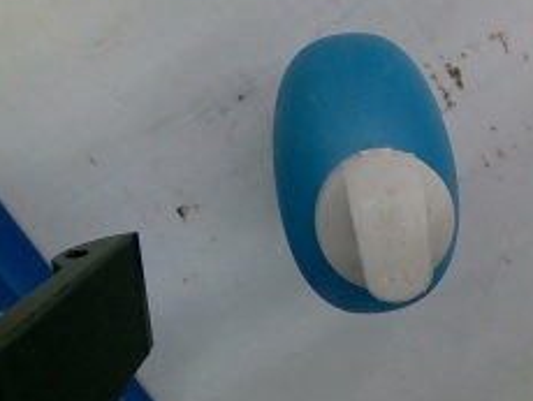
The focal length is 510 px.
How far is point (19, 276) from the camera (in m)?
0.270
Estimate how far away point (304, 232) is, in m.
0.135
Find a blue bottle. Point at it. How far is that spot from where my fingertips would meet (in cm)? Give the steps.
Where the fingertips would meet: at (383, 274), depth ≈ 11.4 cm
Blue bottle: at (367, 175), depth ≈ 11.4 cm
Forward = object depth - fingertip depth = 11.4 - 11.4 = 0.0 cm
Right of the fingertips ≈ -0.4 cm
Down from the fingertips ≈ -2.2 cm
Straight-line distance = √(forward² + right² + down²) = √(0.0² + (-0.4)² + (-2.2)²) = 2.2 cm
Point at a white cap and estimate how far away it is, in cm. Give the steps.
Pixel: (385, 214)
Opposite edges: (322, 187), (447, 254)
Size in the image = √((447 - 322)² + (254 - 187)²) = 142 px
True size ≈ 3.3 cm
Distance from the camera = focal length · true size / size in the image = 510 · 3.3 / 142 = 11.9 cm
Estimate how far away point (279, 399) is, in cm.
33.1
